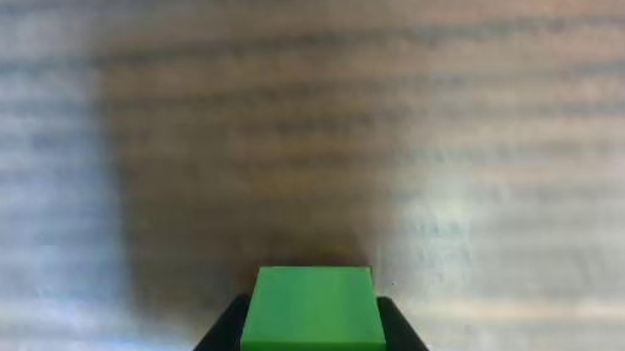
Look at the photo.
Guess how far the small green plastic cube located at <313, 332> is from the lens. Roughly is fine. 3 inches
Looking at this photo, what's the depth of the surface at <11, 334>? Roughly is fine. 4 inches
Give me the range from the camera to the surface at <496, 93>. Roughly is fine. 4 inches
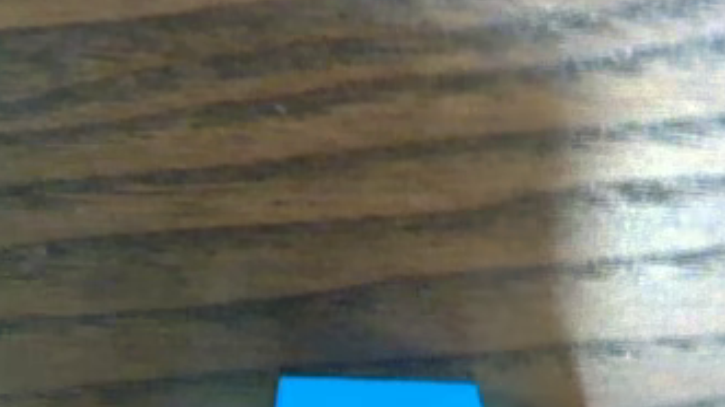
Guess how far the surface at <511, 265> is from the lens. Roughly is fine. 3 inches
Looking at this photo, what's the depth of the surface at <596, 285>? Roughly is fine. 3 inches
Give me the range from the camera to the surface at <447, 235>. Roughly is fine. 3 inches
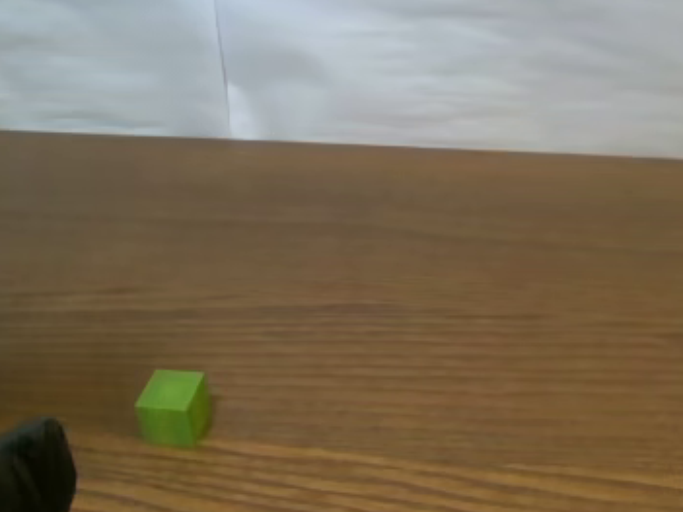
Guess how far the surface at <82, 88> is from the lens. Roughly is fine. 26 inches
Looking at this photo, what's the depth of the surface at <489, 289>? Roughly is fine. 17 inches
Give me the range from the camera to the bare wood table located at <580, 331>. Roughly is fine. 15 inches
